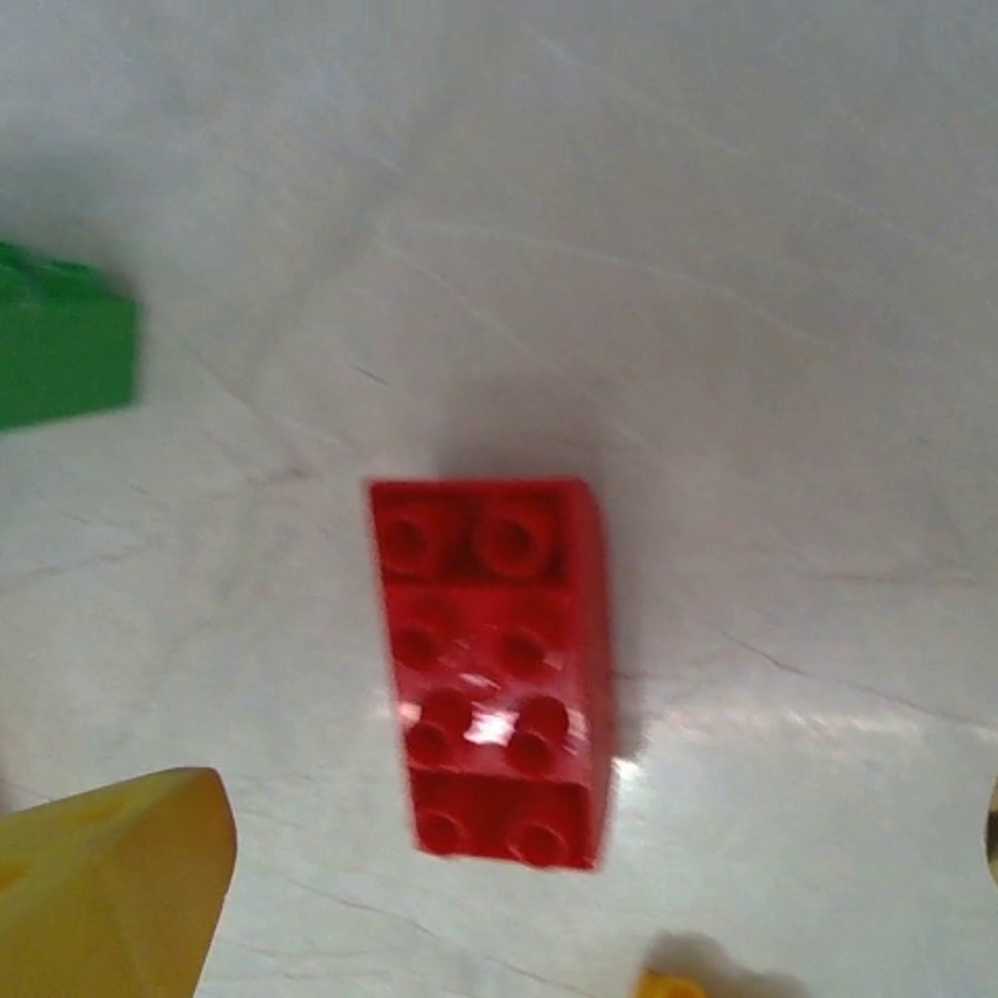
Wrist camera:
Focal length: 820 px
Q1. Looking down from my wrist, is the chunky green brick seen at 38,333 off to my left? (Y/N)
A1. Y

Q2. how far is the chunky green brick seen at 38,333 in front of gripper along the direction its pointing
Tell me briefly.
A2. The chunky green brick seen at 38,333: 5.4 cm.

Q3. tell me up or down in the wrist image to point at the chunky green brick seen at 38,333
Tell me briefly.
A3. In the picture, up.

